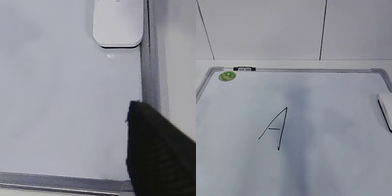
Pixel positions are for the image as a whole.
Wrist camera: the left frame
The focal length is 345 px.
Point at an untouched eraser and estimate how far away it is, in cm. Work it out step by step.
Pixel: (120, 0)
Opposite edges: (93, 1), (143, 2)
Span in the image = √((143 - 93)² + (2 - 1)²) = 50 px
Physical span ≈ 6.3 cm
Depth = focal length · physical span / span in the image = 345 · 6.3 / 50 = 43.5 cm
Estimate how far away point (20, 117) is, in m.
0.434
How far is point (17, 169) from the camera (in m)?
0.409
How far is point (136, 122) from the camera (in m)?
0.108
